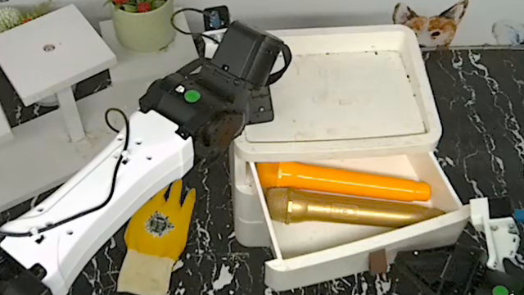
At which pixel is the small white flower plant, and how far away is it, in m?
(2, 19), 1.069 m
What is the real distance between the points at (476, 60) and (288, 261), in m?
0.72
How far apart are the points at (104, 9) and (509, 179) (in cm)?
73.8
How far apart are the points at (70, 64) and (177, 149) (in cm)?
42.4
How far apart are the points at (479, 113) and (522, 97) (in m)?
0.10
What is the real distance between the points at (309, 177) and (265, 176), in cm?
5.7
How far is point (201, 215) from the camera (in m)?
1.01
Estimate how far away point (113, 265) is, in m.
0.95
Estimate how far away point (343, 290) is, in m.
0.92
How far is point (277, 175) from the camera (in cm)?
81.1
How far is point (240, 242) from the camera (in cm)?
96.9
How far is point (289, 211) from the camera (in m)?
0.78
